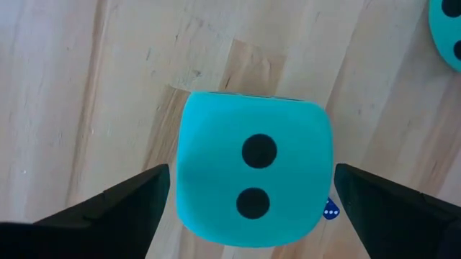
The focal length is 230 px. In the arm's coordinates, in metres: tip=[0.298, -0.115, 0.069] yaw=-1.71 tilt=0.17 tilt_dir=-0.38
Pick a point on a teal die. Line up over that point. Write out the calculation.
Teal die: at (252, 176)
Going straight down, the gripper lands at: (253, 170)
Error right in the image ~ -0.001 m
Error up in the image ~ -0.003 m
Image right, in the arm's axes = (cos(yaw), sin(yaw)) = (cos(-1.71), sin(-1.71)) = (-0.139, -0.990)
Image up, in the arm's axes = (-sin(yaw), cos(yaw)) = (0.990, -0.139)
Move = error right * image right + error up * image up = -0.001 * (-0.139, -0.990) + (-0.003) * (0.990, -0.139) = (-0.003, 0.001) m
Goal = tip + move = (0.298, -0.115) + (-0.003, 0.001) = (0.295, -0.114) m
Length of the move = sqrt((-0.003)**2 + 0.001**2) = 0.003 m
Lined up before moving (within 0.02 m)? 0.003 < 0.02, so yes
